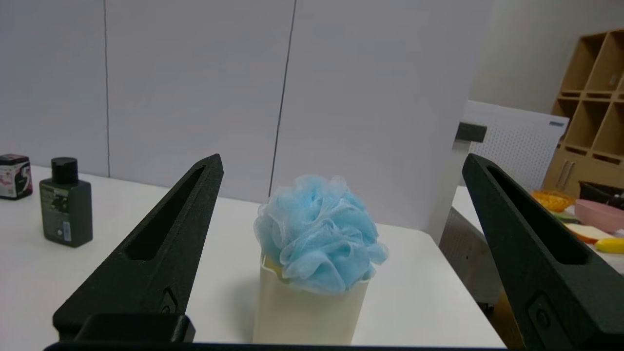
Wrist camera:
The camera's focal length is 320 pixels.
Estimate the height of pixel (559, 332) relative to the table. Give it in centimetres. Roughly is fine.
27
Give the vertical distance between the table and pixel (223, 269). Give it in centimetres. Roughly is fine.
0
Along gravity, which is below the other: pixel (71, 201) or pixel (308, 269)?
pixel (71, 201)
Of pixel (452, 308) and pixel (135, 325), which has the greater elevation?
pixel (135, 325)
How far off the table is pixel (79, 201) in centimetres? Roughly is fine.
8
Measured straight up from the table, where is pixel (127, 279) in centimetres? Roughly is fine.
27
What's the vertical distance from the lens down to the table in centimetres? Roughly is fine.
31
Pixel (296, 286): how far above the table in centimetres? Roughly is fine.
12
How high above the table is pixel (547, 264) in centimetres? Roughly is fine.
28
